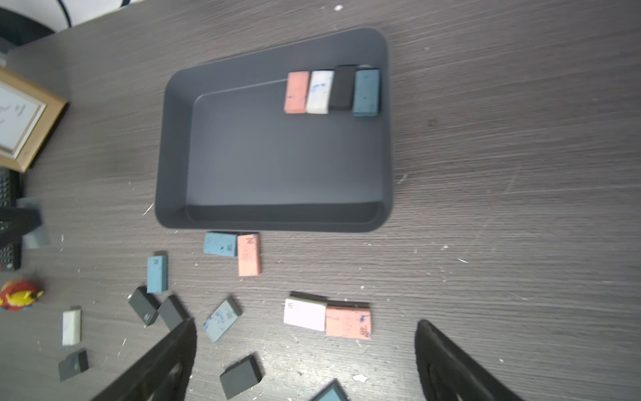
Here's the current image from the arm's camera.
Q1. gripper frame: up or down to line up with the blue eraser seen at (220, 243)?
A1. To aim directly at the blue eraser seen at (220, 243), the end effector must shift, in its own frame, down.

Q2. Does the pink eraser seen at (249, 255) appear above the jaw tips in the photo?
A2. Yes.

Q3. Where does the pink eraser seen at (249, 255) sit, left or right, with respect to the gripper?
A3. Left for the pink eraser seen at (249, 255).

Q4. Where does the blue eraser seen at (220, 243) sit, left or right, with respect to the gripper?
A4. Left for the blue eraser seen at (220, 243).

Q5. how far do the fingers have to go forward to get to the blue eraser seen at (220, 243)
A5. The blue eraser seen at (220, 243) is 161 millimetres ahead.

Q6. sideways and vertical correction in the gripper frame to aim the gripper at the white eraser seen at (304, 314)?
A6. The alignment correction needed for the white eraser seen at (304, 314) in the gripper frame is 8 millimetres left and 118 millimetres down.

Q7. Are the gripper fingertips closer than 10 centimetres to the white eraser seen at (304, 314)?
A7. no

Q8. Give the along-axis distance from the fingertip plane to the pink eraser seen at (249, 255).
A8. 145 millimetres more.

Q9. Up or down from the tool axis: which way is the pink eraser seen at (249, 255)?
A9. In the gripper frame, pointing straight at the pink eraser seen at (249, 255) requires the gripper to move down.

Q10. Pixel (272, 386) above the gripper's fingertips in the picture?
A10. No.

